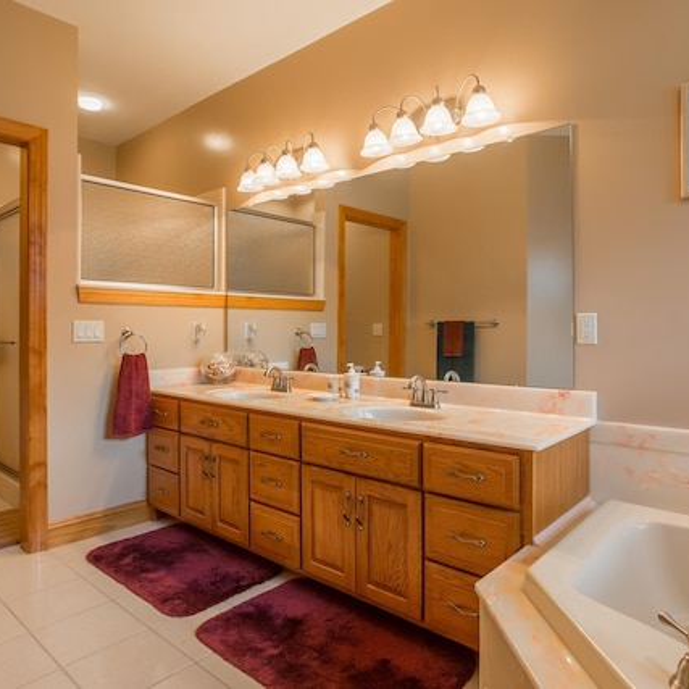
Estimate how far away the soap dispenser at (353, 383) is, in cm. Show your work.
Edge pixels: (352, 363), (353, 399)
True size: about 17.1 cm
Size in pixels = sqrt((353 - 352)^2 + (399 - 363)^2) = 36 px
Focal length: about 520 px
Depth = focal length * true size / size in pixels = 520 * 17.1 / 36 = 247.0 cm
